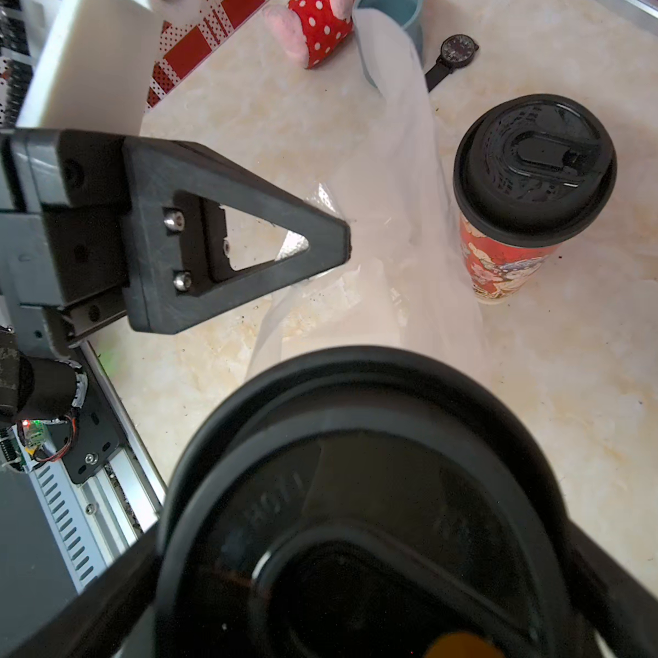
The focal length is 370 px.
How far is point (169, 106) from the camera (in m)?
0.52
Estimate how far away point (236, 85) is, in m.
0.51
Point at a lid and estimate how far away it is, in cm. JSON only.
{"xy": [535, 152], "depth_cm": 20.6}
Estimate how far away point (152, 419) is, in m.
0.42
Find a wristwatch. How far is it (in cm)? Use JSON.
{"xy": [459, 49], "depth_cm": 44.2}
